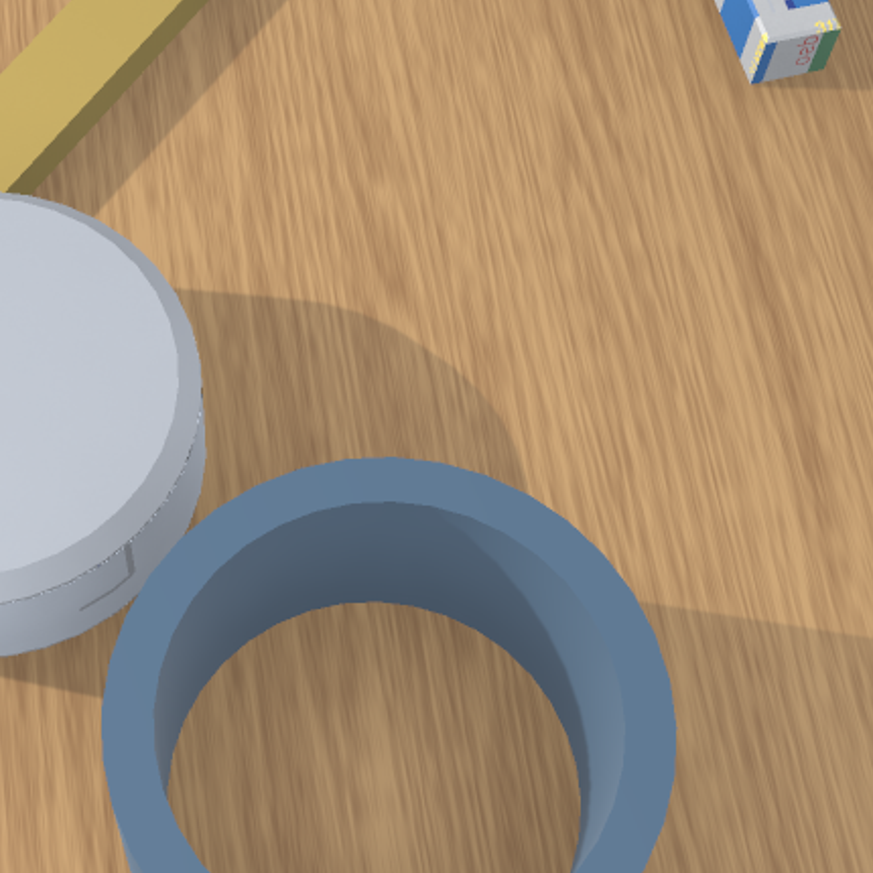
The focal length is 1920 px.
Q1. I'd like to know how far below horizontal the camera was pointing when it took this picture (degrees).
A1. 64 degrees

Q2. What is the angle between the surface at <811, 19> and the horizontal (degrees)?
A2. 2 degrees

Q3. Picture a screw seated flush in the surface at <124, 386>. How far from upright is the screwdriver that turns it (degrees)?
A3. 0 degrees

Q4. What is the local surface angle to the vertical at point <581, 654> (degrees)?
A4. 0 degrees

